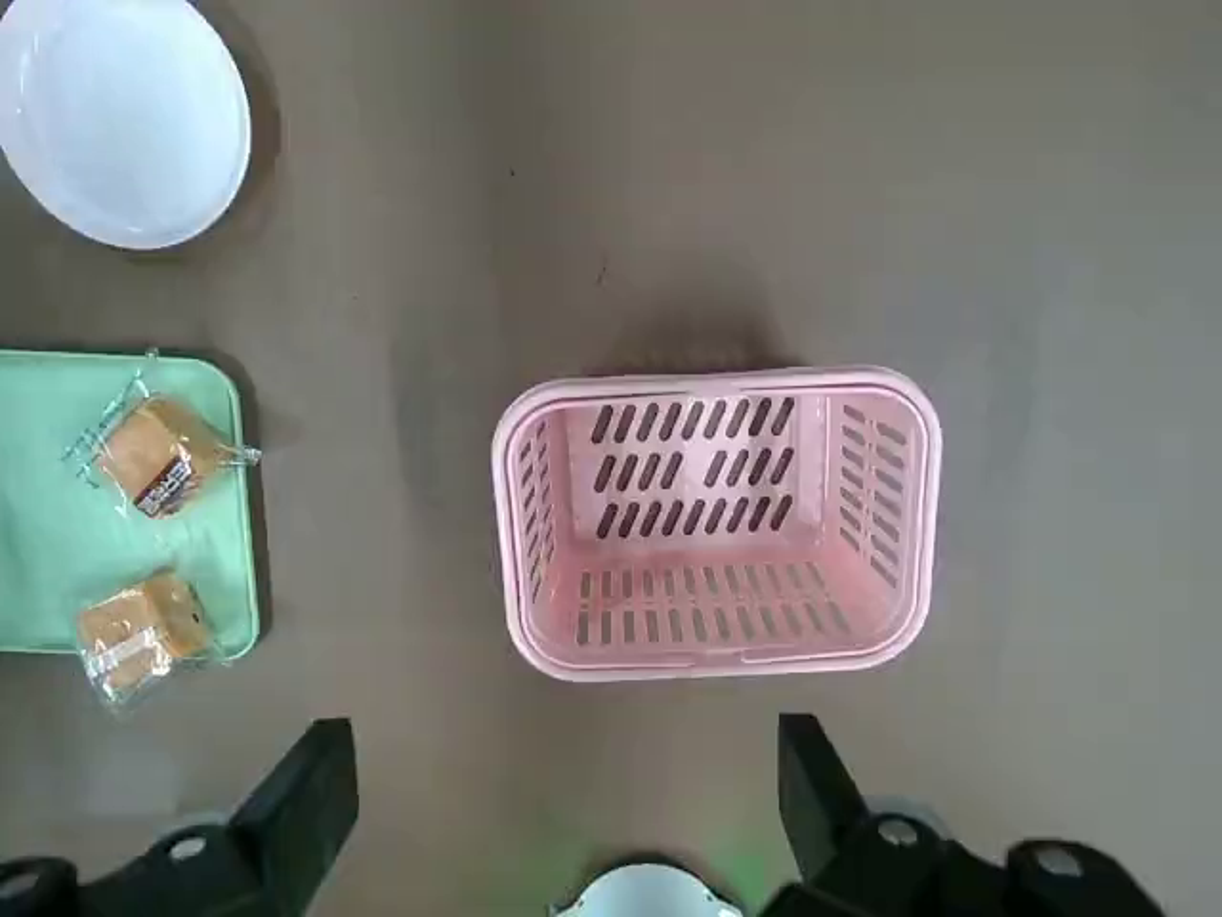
What's the overall length of the emptied small pink basket at <701, 524>? Answer in centimetres. Return JSON. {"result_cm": 27}
